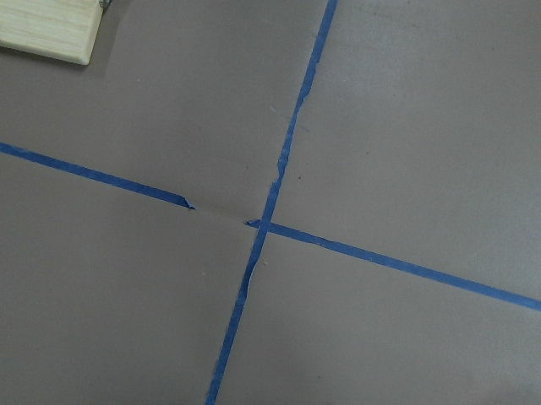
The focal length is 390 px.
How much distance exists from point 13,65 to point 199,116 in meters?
0.20

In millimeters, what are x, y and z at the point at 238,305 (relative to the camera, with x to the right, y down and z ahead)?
(-33, 107, 398)

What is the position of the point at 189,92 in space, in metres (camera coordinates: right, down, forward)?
(-0.085, -0.113, 0.406)

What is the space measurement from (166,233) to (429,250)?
10.61 inches

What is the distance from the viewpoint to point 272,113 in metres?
0.41

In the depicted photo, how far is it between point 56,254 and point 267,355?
0.787 ft

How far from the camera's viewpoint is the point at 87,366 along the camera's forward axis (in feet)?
1.30

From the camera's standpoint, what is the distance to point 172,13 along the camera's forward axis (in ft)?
1.34

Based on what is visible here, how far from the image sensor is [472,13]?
1.335ft

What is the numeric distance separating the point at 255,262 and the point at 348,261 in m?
0.10

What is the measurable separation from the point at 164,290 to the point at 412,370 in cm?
26.5

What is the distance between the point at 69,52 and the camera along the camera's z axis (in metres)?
0.39

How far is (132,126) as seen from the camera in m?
0.41

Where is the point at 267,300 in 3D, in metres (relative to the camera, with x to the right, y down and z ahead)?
(-0.004, 0.102, 0.398)

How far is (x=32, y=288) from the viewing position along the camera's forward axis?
39.9cm

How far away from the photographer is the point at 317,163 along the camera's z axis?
0.40 meters

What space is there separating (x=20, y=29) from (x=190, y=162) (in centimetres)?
21.8

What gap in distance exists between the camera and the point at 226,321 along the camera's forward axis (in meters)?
0.40
